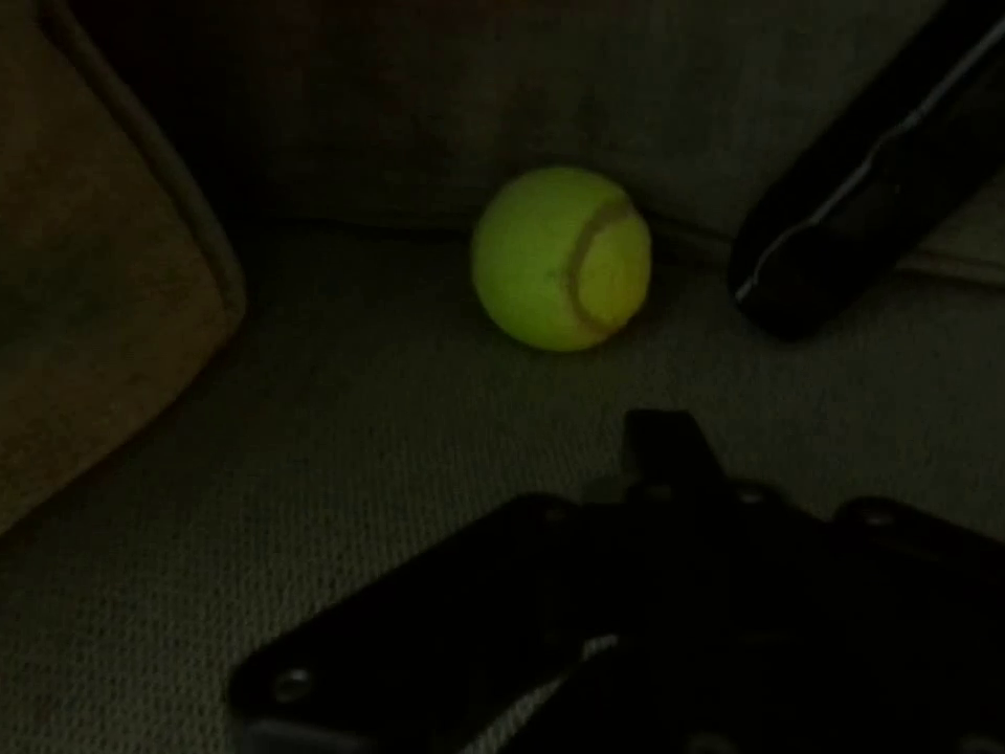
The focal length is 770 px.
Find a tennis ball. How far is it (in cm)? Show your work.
Position in the image: (559, 234)
Edges: (561, 167), (561, 351)
Span in the image = 351 - 167 = 184 px
Actual span: about 6.0 cm
Depth = focal length * actual span / span in the image = 770 * 6.0 / 184 = 25.1 cm
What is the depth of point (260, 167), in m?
0.28
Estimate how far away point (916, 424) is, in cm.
24.5
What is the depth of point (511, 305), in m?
0.25
